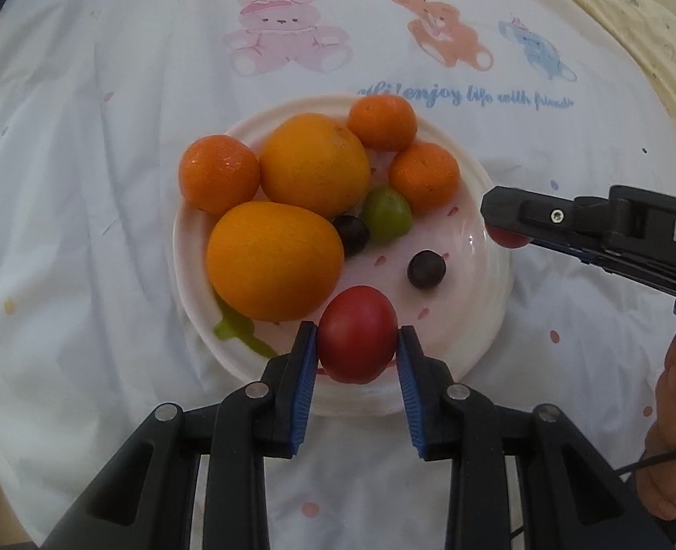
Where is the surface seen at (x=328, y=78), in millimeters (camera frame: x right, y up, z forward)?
(-10, 153, 205)

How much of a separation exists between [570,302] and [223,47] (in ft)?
1.17

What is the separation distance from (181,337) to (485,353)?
174 mm

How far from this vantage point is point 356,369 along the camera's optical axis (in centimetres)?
11.2

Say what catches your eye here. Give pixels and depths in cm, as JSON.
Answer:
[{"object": "plate", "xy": [495, 279], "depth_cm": 16.9}]

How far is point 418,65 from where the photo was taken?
0.22m

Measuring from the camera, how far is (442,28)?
0.24 metres

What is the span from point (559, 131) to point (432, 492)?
341 mm

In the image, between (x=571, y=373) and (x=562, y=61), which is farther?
(x=562, y=61)

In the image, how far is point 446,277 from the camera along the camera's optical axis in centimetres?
18.6

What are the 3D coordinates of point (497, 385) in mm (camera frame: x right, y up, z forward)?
(97, -70, 162)

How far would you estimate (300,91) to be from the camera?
19.9 centimetres

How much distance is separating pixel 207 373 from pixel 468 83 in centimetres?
30.5

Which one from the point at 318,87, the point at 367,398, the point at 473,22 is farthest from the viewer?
the point at 473,22

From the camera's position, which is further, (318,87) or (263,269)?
(318,87)

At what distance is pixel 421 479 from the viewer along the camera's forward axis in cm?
14.9

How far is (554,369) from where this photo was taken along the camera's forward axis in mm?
169

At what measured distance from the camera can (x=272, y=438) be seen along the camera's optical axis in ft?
0.22
